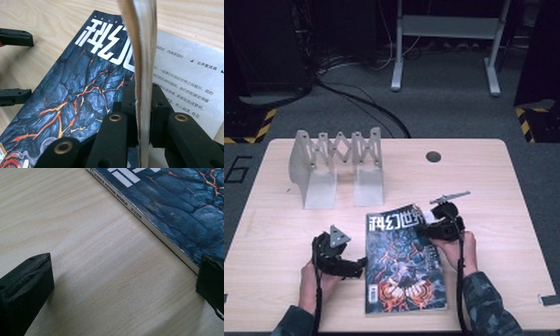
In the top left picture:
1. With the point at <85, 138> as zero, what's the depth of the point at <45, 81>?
5.2 cm
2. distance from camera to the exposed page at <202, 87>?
12.2 cm
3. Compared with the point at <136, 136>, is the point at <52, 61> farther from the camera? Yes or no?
yes
